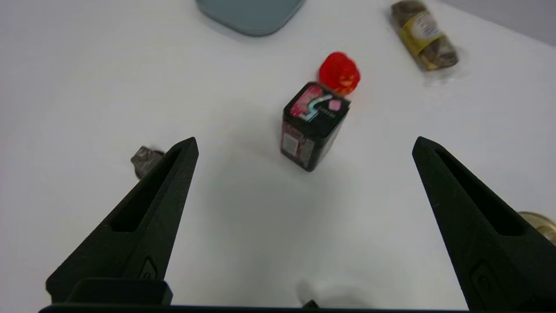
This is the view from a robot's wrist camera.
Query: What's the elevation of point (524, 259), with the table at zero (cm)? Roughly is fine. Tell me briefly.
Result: Relative to the table, the height of point (524, 259) is 20 centimetres.
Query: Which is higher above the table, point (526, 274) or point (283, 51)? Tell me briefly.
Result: The one that's higher is point (526, 274).
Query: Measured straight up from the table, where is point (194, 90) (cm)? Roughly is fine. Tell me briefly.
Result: Relative to the table, the height of point (194, 90) is 0 centimetres.
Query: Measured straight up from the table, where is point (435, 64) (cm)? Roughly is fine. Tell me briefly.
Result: Relative to the table, the height of point (435, 64) is 2 centimetres.
